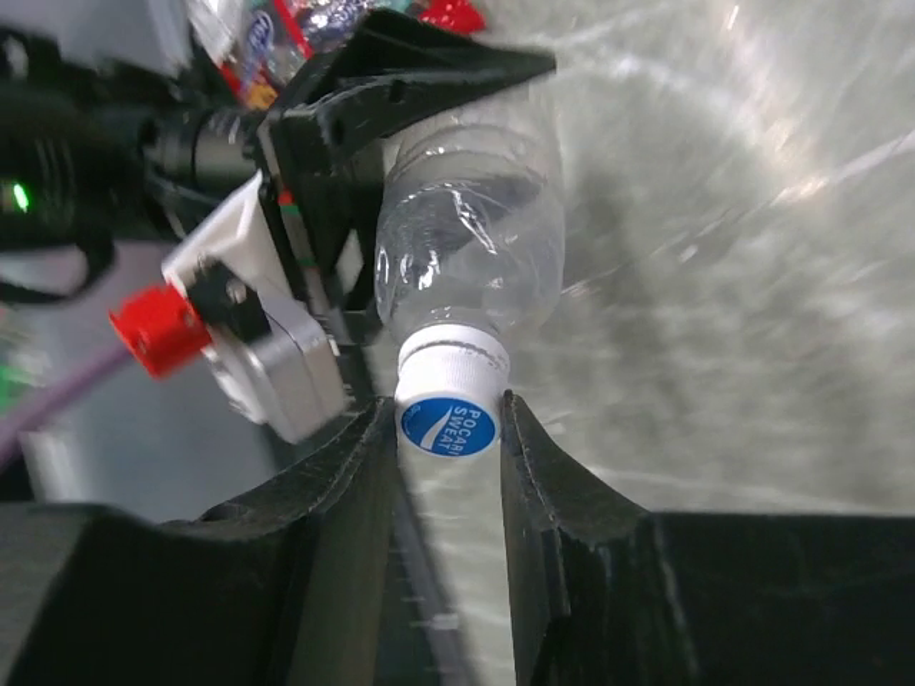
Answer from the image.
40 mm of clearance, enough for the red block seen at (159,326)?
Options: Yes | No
Yes
